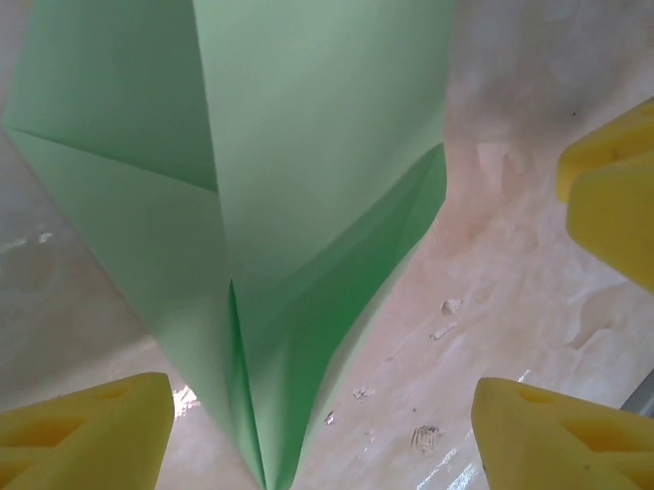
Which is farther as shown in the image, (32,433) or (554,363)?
(554,363)

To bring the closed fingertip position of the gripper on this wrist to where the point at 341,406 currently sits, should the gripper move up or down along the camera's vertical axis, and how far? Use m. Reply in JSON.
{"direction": "down", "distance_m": 0.023}

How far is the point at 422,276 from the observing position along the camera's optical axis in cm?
14.7

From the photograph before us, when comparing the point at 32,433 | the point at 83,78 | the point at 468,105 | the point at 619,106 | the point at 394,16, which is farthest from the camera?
the point at 619,106

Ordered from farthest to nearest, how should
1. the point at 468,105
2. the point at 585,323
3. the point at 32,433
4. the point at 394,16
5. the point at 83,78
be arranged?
1. the point at 585,323
2. the point at 468,105
3. the point at 394,16
4. the point at 83,78
5. the point at 32,433

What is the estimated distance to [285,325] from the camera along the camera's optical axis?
4.87 inches

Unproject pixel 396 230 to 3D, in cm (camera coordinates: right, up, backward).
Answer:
(2.6, 0.6, -13.7)

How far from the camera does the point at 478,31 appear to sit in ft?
0.45

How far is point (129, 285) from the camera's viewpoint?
0.11 m

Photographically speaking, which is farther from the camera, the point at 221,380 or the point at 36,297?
the point at 221,380

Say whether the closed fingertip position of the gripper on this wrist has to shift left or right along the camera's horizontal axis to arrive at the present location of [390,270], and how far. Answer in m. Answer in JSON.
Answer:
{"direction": "right", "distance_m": 0.024}

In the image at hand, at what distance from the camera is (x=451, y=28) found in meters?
0.13

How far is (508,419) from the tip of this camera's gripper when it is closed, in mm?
39

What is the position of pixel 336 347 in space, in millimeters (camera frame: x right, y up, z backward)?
(5, -33, -135)

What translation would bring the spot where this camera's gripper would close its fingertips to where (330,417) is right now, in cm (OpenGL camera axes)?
(0.3, -2.6, -4.9)

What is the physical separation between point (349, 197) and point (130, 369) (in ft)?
0.26

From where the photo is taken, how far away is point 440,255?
0.15 meters

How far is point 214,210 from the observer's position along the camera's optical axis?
0.11 meters

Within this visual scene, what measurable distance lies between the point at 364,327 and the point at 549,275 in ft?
0.32

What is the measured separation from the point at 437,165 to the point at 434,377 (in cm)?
8.3

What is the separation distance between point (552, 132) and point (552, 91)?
0.02m

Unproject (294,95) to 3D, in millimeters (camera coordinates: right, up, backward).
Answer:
(-7, 43, -112)

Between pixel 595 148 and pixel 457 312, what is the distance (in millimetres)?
80

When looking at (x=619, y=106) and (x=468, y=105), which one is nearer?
(x=468, y=105)

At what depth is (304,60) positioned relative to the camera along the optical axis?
0.11 m

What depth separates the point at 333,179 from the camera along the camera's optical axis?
122mm

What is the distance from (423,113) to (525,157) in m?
0.05
